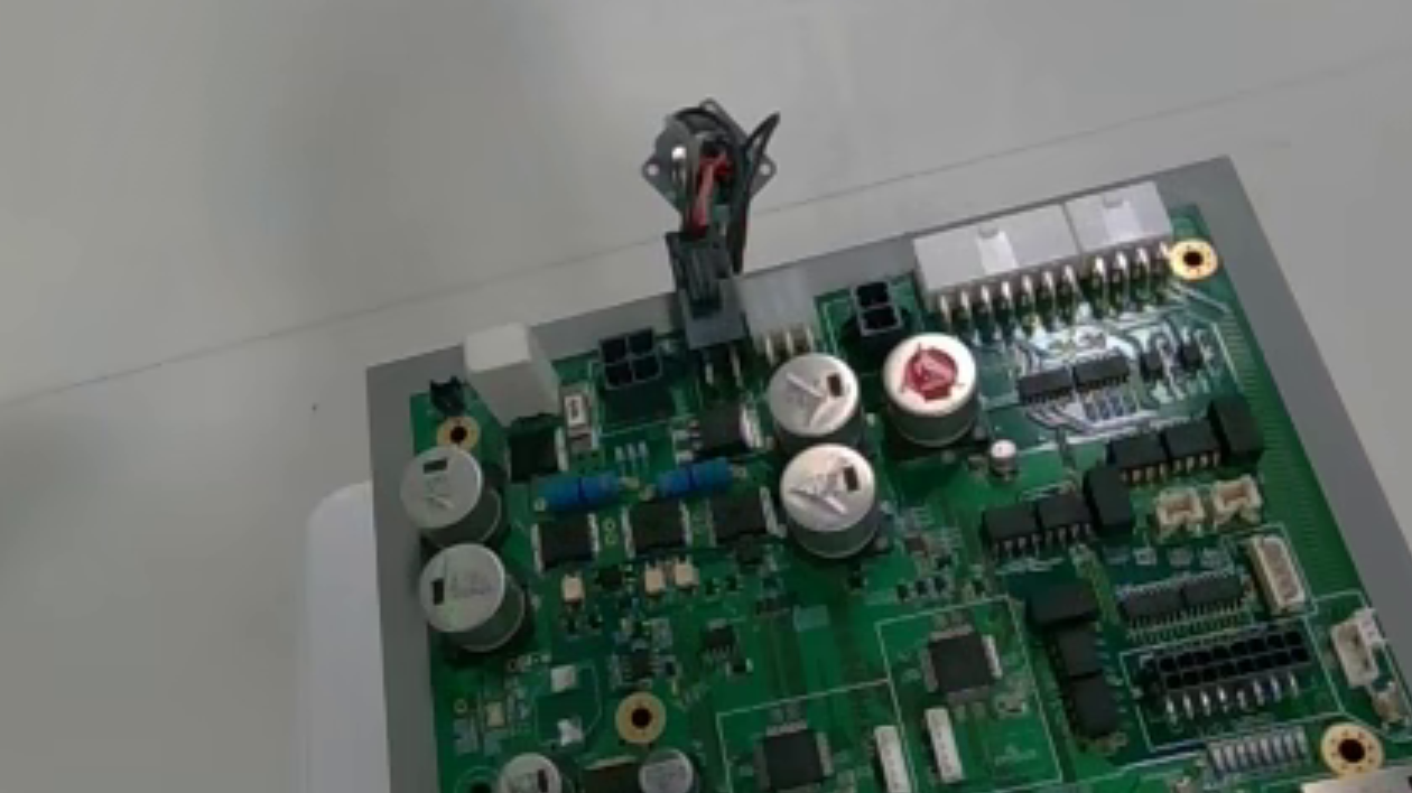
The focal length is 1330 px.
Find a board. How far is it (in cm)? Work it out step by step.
Position in the image: (949, 757)
Edge pixels: (434, 728), (1349, 557)
Apparent span = sqrt((1349 - 434)^2 + (728 - 557)^2) = 931 px
Actual span: about 17.4 cm
Depth = focal length * actual span / apparent span = 1330 * 17.4 / 931 = 24.9 cm
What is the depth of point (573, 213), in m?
0.491
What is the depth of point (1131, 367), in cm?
26.1
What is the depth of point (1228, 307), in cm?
26.2
